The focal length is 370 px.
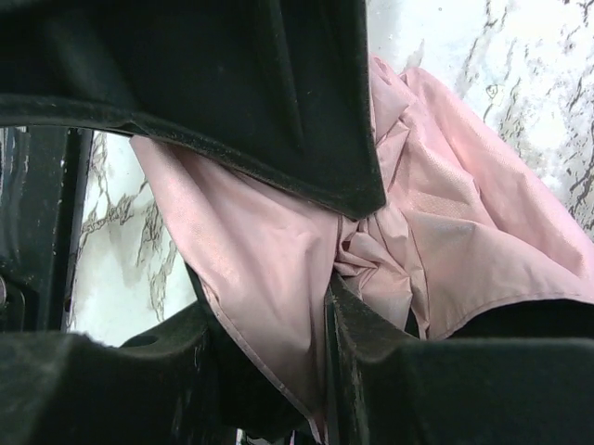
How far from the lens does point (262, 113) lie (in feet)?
0.322

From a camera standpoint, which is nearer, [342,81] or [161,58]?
[161,58]

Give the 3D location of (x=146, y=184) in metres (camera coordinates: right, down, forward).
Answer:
(-0.088, -0.023, 0.208)

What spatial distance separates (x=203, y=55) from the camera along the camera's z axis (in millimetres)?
85

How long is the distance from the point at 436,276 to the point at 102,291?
203 millimetres

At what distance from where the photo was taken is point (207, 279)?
0.309 ft

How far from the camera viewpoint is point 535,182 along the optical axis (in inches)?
4.57

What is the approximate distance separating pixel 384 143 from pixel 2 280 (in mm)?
306

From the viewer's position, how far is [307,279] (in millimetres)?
109

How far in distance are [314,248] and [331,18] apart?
0.064 meters

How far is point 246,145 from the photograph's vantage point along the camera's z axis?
9.9 cm

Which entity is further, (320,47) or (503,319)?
(503,319)

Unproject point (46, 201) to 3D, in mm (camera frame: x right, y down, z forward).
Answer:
(-176, -16, 251)

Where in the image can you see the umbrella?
(445, 241)

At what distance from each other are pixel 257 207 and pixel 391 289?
5.8 cm

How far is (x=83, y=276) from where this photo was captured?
0.237 m

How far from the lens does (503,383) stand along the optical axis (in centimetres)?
3.1

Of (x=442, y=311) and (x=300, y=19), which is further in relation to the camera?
(x=442, y=311)
